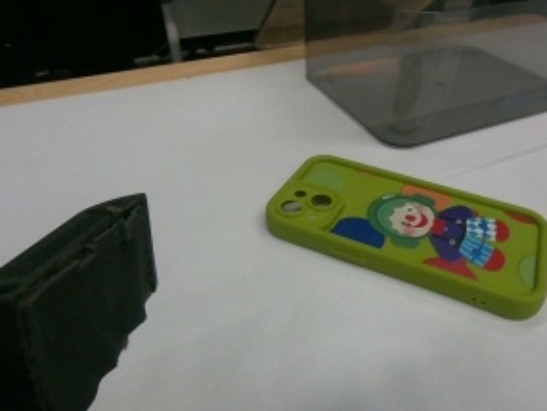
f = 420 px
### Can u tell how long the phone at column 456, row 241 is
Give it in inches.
5.9

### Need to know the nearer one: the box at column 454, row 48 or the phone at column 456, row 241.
phone

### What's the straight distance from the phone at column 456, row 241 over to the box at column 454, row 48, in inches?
5.4

